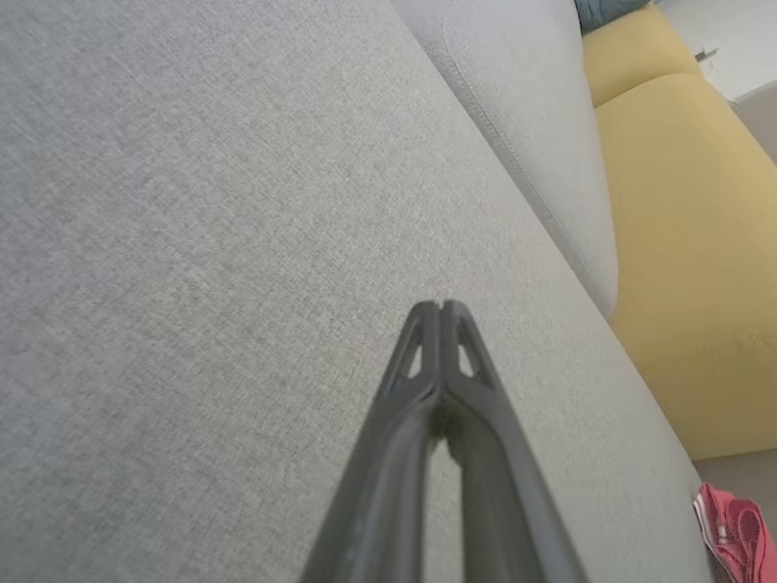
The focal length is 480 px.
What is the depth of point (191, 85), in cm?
17.6
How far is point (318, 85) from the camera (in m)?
0.238
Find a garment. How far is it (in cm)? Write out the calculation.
Location: (741, 537)
Edges: (710, 555), (770, 537)
Apparent size = sqrt((770 - 710)^2 + (555 - 537)^2) = 63 px
Actual size ≈ 6.3 cm
Depth = focal length * actual size / apparent size = 480 * 6.3 / 63 = 48.0 cm
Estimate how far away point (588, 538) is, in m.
0.289
